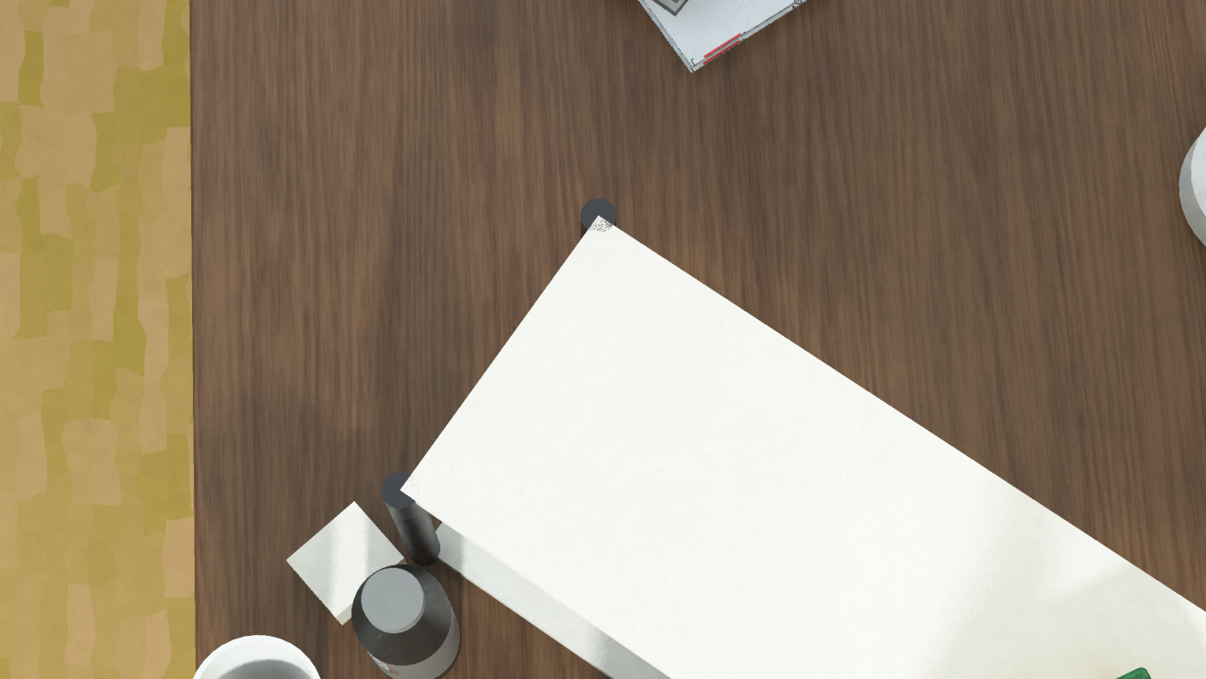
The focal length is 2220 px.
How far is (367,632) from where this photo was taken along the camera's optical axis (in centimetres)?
110.2

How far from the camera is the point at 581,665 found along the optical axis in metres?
1.22

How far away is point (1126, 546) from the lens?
1.24 metres

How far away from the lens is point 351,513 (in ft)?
3.97

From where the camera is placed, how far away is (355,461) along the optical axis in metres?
1.25

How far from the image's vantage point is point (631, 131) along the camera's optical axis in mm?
1303

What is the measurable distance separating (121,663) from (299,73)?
0.74m

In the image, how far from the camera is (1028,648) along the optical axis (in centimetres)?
105.5

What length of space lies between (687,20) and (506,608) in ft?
1.19

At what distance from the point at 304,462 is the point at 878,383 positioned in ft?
1.08

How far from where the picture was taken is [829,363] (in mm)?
1267

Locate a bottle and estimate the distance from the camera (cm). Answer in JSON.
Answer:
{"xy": [407, 623], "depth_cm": 107.0}

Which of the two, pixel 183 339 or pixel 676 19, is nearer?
pixel 676 19

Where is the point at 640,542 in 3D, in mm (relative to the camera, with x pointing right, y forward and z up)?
(18, 1068, -98)

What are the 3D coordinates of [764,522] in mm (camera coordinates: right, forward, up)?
(78, 1070, -88)

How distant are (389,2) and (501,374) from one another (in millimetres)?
330

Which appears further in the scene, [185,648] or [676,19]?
[185,648]

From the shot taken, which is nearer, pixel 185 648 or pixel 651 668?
pixel 651 668
